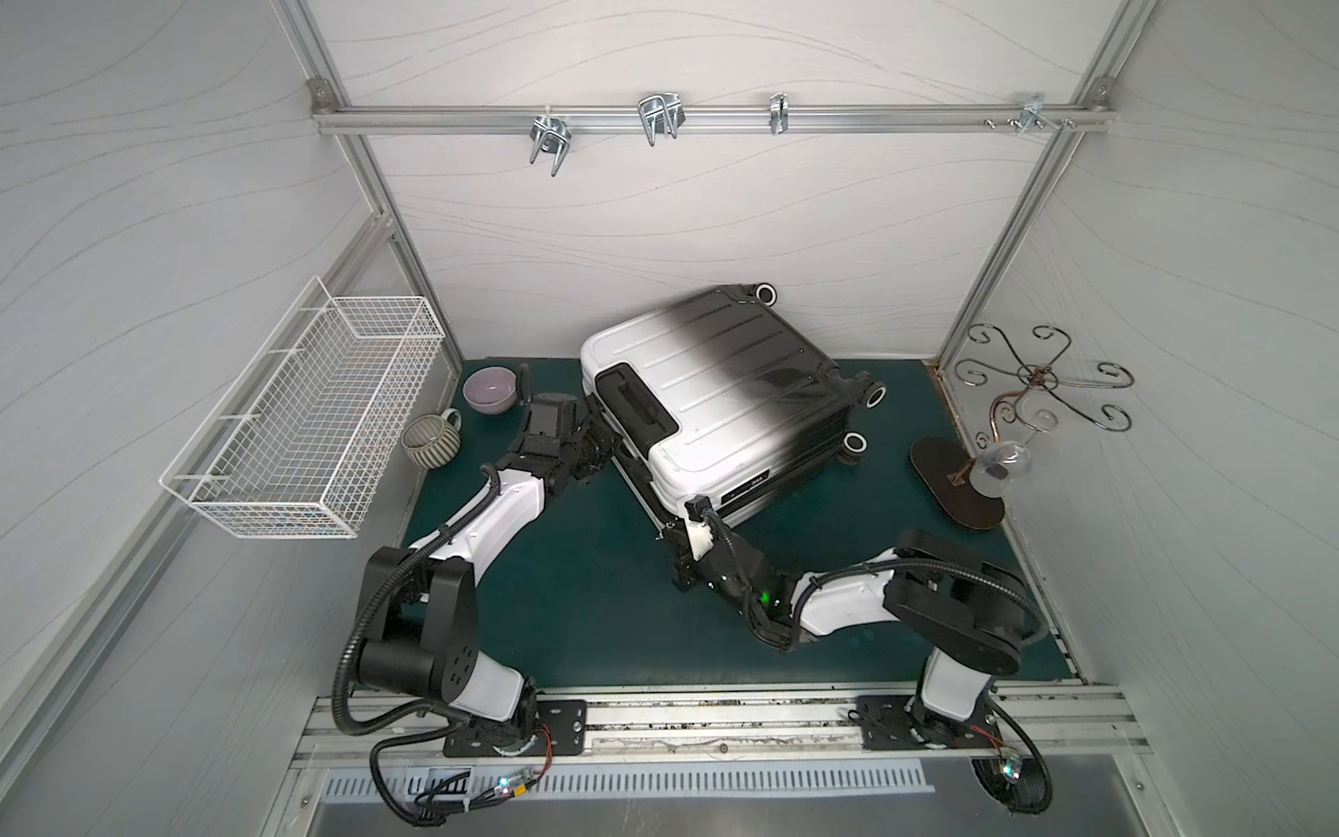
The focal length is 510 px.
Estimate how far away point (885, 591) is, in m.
0.513
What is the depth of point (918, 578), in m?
0.531
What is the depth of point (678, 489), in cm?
77.4
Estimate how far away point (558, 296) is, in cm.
111.7
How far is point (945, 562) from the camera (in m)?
0.505
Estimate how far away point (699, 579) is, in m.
0.761
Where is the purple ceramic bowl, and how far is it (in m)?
(488, 390), 1.133 m
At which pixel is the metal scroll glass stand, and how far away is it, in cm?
(940, 474), 102.1 cm
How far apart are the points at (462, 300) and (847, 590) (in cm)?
98.2
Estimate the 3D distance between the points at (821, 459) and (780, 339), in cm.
23.5
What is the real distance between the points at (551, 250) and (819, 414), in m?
0.628
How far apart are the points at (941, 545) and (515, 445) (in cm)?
53.6
